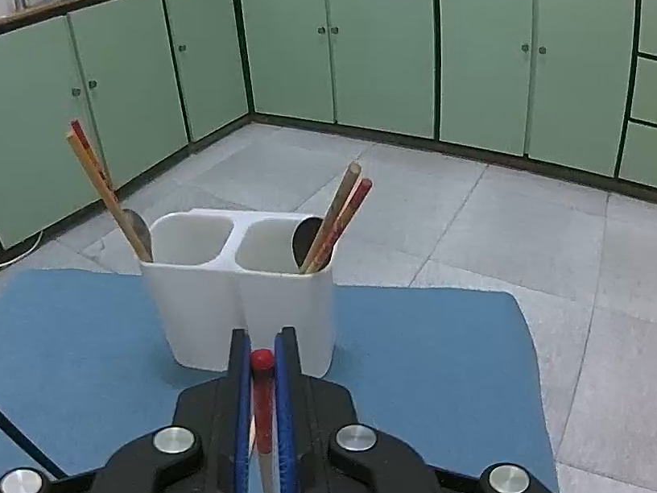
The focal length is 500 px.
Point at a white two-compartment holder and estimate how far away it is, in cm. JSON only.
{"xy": [222, 272], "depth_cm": 34.7}
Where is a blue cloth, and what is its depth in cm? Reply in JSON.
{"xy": [70, 352], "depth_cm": 45.9}
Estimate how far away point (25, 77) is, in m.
1.424
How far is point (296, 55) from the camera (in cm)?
209.2
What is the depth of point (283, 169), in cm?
192.9
